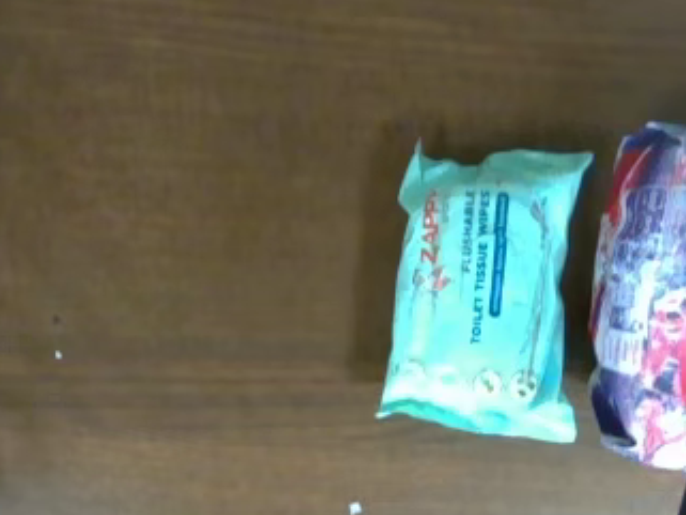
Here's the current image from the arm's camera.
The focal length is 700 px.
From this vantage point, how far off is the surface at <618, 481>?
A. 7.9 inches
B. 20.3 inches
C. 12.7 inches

C. 12.7 inches

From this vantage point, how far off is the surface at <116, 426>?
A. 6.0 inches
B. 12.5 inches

B. 12.5 inches

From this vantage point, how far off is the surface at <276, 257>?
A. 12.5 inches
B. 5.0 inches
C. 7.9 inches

A. 12.5 inches

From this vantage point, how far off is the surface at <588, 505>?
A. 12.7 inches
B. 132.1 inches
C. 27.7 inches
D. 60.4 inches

A. 12.7 inches

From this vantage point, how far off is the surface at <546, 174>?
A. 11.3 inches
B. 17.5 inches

A. 11.3 inches

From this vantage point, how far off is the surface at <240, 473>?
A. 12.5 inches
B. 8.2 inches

A. 12.5 inches

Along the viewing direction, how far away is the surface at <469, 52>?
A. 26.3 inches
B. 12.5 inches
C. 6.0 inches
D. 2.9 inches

B. 12.5 inches

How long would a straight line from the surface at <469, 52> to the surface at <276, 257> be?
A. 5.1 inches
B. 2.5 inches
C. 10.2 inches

A. 5.1 inches

